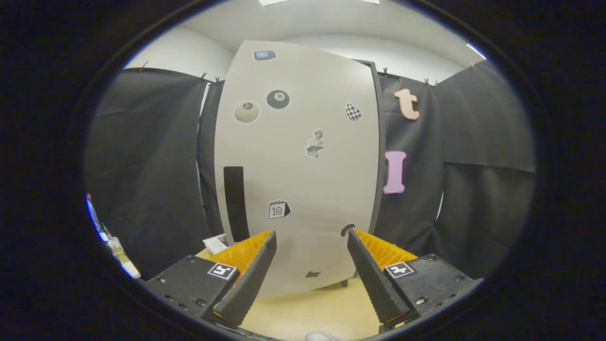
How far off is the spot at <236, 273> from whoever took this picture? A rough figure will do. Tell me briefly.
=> Measured from the camera, the spot at <236, 273> is 7 centimetres away.
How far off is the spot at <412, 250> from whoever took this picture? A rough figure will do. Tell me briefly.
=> Measured from the camera, the spot at <412, 250> is 91 centimetres away.
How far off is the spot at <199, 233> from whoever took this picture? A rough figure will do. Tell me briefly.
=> Measured from the camera, the spot at <199, 233> is 86 centimetres away.
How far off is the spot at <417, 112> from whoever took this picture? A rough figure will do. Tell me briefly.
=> Measured from the camera, the spot at <417, 112> is 79 centimetres away.
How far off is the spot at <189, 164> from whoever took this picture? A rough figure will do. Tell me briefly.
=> Measured from the camera, the spot at <189, 164> is 84 centimetres away.
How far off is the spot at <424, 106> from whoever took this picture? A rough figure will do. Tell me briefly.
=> Measured from the camera, the spot at <424, 106> is 77 centimetres away.
